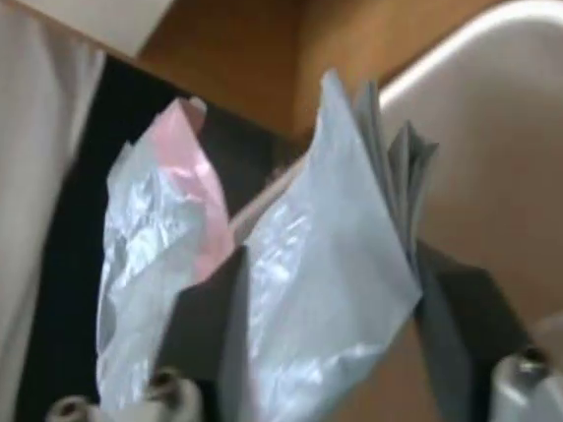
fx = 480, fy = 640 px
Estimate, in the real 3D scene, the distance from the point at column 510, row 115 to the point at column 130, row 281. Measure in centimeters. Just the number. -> 16.1
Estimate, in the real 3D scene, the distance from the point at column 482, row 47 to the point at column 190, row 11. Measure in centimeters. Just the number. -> 42.9
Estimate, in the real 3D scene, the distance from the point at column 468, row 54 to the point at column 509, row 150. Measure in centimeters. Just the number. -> 5.7
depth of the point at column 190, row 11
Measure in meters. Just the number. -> 0.538
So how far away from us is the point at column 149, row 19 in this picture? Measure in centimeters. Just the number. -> 44.6
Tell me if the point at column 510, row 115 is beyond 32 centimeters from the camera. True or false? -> false
